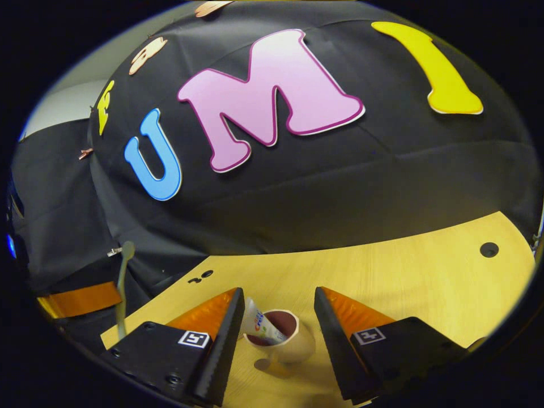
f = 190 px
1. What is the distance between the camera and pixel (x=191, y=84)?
0.321 meters.
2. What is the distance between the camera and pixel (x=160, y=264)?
0.769 meters.
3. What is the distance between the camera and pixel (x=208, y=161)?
0.425 meters.
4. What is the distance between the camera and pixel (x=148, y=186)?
0.570 meters.
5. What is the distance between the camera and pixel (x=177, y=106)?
0.366 meters.
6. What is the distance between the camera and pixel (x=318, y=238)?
0.451 meters.
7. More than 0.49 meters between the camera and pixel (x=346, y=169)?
Nope.
